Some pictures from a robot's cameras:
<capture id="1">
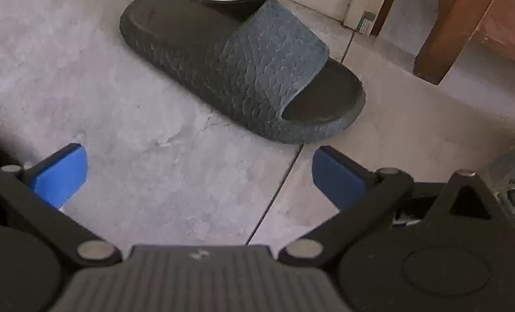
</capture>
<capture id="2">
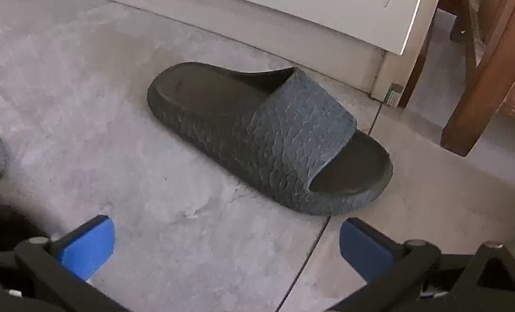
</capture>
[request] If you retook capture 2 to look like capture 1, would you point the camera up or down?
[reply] Down.
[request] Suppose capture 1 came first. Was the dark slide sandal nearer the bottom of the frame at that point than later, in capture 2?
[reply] No.
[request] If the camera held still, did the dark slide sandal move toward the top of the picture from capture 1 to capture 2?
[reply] No.
